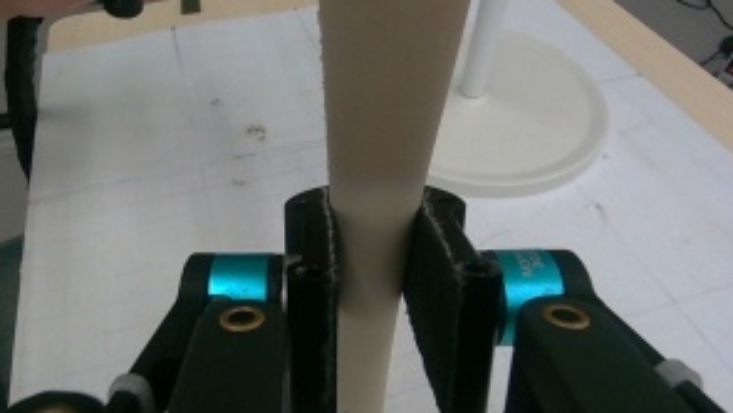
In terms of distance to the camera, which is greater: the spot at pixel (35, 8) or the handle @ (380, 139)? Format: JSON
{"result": "spot at pixel (35, 8)"}
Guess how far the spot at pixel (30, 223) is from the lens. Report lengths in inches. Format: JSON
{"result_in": 13.5}
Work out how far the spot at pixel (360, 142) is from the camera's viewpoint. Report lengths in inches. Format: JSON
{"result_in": 3.1}
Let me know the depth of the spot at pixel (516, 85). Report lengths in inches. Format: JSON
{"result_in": 17.9}
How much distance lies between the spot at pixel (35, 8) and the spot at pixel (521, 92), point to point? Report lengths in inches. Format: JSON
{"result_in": 13.8}
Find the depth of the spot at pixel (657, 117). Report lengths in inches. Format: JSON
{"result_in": 17.9}
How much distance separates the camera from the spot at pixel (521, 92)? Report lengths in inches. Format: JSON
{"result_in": 17.7}
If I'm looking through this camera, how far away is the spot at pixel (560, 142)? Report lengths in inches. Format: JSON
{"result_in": 16.2}
